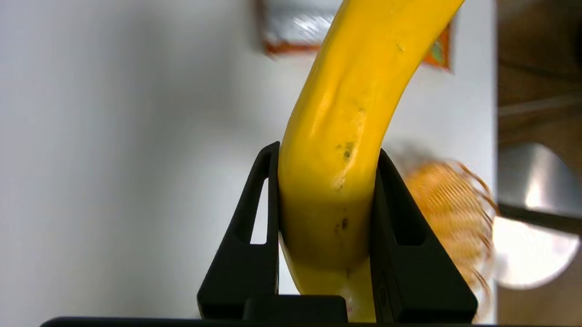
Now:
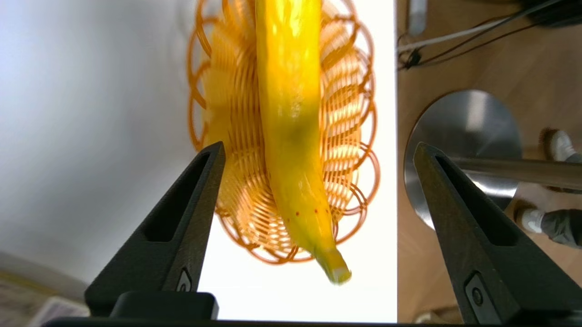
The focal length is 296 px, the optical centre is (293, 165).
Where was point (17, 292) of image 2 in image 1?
out of view
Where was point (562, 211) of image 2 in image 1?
out of view
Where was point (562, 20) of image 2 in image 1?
out of view
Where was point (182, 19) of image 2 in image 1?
hidden
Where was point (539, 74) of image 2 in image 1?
out of view
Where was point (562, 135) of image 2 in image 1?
out of view
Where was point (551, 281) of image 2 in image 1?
on the gripper
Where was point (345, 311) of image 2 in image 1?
out of view
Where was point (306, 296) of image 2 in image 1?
out of view
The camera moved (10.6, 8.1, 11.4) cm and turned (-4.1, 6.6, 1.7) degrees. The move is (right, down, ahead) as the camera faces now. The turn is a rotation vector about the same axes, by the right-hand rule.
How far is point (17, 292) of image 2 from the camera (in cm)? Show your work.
In image 1: out of view, so can't triangulate
Estimated depth ≈ 19.2 cm
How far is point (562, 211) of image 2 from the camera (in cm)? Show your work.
In image 1: out of view, so can't triangulate
Estimated depth ≈ 114.4 cm
